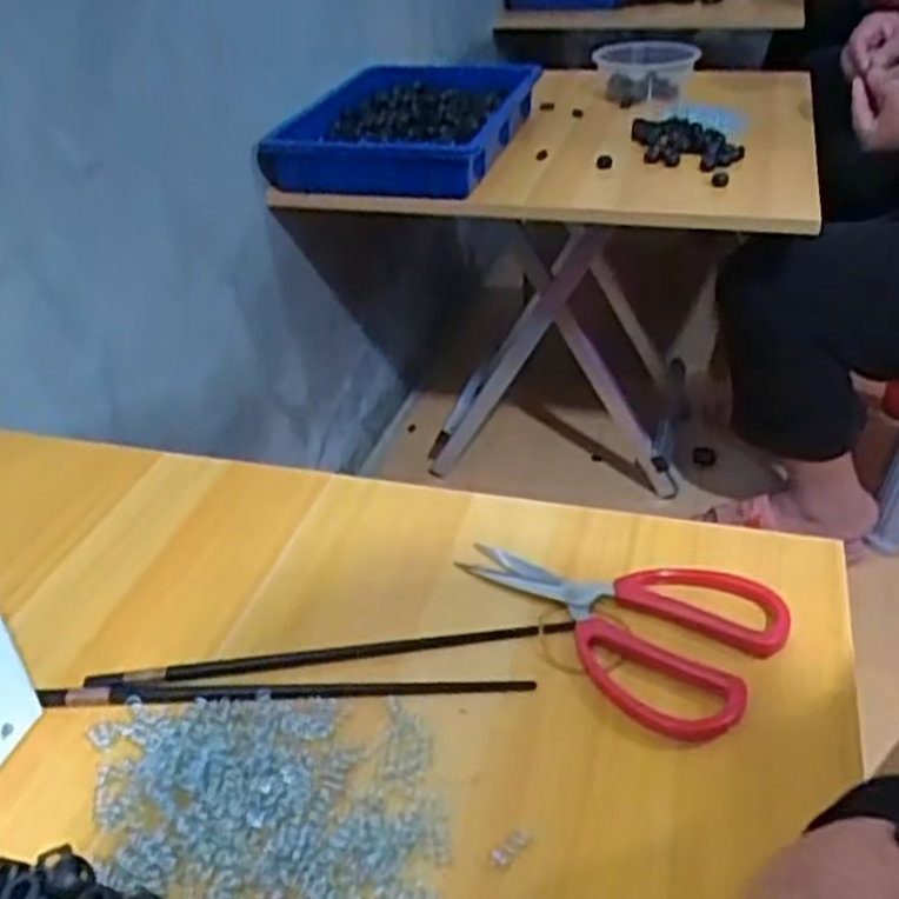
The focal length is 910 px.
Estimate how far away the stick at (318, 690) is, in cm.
42.5
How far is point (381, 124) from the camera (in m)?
1.083
